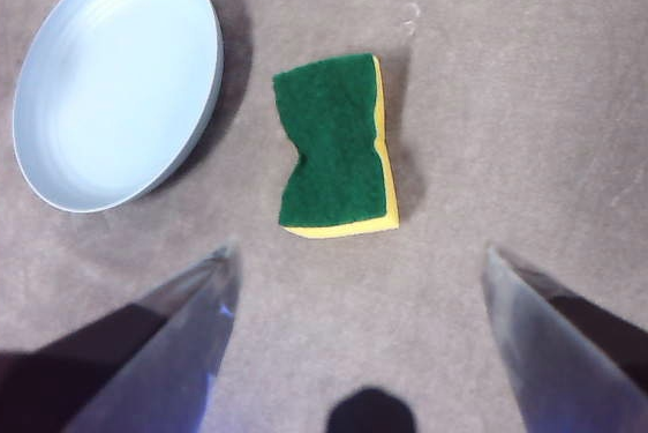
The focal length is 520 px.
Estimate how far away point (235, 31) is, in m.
0.39
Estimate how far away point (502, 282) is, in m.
0.12
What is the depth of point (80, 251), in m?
0.40
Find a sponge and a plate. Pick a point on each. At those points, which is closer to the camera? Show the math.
Sponge: at (339, 191), depth ≈ 28.4 cm
Plate: at (119, 81), depth ≈ 41.9 cm
Compare the depths: 28.4 < 41.9
Closer to the camera: sponge
